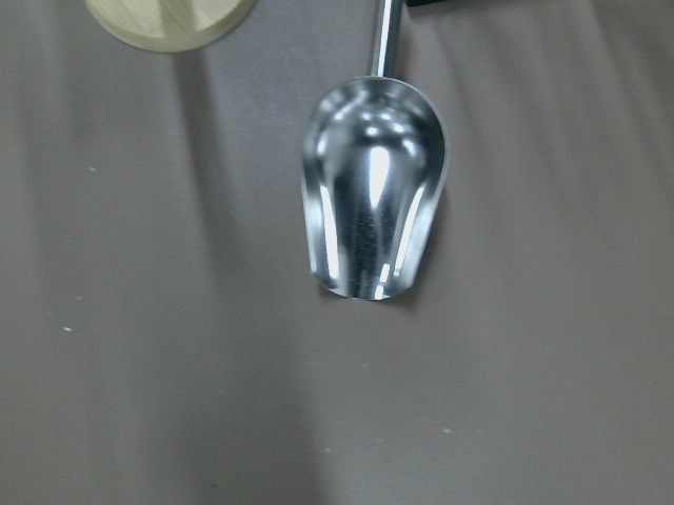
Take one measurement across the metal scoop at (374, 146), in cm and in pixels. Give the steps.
Actual size ≈ 18.5 cm
Edge pixels: (371, 299), (378, 27)
Size in pixels = √((378 - 371)² + (299 - 27)²) = 272 px
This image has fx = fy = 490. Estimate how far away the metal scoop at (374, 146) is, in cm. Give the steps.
Distance = focal length · actual size / size in pixels = 490 · 18.5 / 272 = 33.3 cm
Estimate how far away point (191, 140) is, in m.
0.366
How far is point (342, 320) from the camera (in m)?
0.344
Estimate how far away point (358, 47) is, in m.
0.373
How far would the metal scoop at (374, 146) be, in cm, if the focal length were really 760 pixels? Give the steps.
Distance = focal length · actual size / size in pixels = 760 · 18.5 / 272 = 51.7 cm
